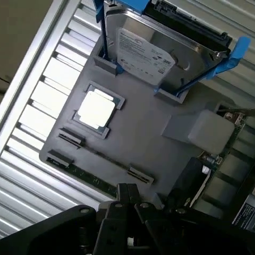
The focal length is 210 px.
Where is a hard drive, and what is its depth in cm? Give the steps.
Position in the image: (153, 48)
Edges: (106, 16), (208, 69)
Apparent size = sqrt((208 - 106)^2 + (69 - 16)^2) = 115 px
Actual size ≈ 9.4 cm
Distance from the camera = focal length * actual size / apparent size = 210 * 9.4 / 115 = 17.2 cm
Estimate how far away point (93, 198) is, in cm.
31.5
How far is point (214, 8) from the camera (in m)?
0.30
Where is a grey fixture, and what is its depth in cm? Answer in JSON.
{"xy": [148, 133], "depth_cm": 29.8}
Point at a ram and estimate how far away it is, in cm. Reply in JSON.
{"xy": [80, 173], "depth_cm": 29.1}
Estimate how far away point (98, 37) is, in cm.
30.4
